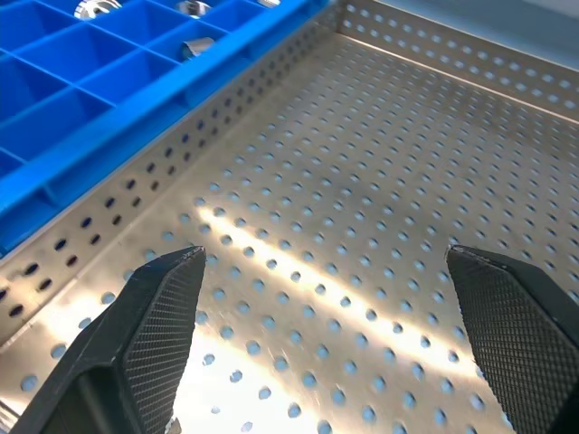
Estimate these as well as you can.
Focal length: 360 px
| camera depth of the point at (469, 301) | 91 millimeters |
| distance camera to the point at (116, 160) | 196 millimeters |
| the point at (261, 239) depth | 235 millimeters |
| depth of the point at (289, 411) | 177 millimeters |
